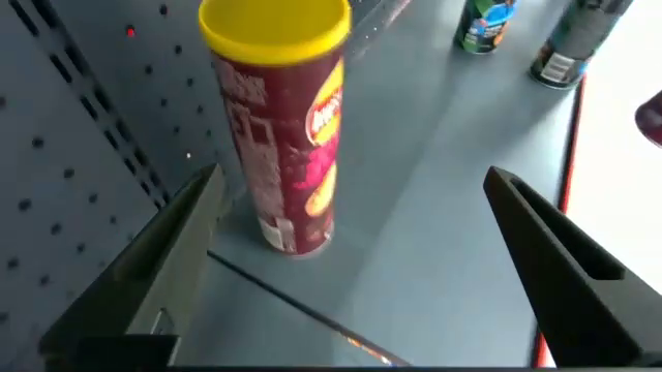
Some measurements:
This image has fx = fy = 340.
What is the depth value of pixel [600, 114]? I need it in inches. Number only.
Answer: 17.2
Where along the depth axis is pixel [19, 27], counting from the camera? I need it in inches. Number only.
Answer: 5.7
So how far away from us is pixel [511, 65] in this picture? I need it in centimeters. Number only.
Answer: 49.1
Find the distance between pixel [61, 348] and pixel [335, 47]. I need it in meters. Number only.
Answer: 0.139
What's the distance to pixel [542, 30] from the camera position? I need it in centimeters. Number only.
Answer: 55.7
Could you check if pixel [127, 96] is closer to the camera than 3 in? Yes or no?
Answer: No.
